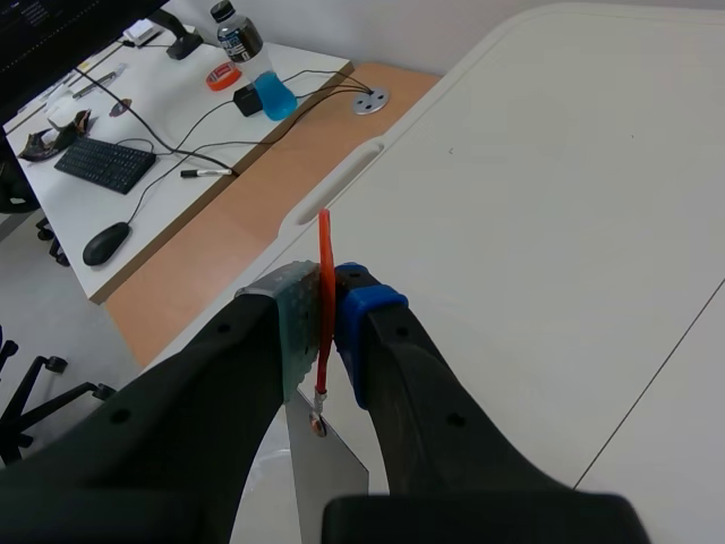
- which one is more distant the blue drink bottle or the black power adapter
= black power adapter
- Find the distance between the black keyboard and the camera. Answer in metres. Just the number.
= 1.004
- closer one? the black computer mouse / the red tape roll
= black computer mouse
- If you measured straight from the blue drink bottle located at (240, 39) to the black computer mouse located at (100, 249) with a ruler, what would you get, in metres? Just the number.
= 0.466
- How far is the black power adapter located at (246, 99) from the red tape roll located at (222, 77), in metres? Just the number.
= 0.230
